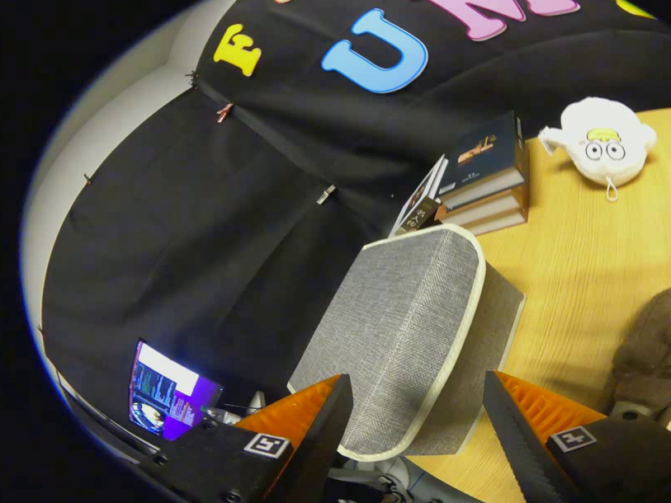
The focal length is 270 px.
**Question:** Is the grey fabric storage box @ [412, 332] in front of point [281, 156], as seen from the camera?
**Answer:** yes

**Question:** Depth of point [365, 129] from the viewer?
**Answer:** Close to 34.9 in.

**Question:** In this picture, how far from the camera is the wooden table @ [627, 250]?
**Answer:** Depth: 6.9 in.

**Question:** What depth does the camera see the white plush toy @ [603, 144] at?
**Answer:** Estimated at 7.8 in.

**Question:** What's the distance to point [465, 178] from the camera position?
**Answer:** Roughly 15.6 in from the viewpoint.

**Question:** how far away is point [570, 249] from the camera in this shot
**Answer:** 10.2 in or so.

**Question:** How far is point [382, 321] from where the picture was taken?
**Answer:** That's 9.4 in.

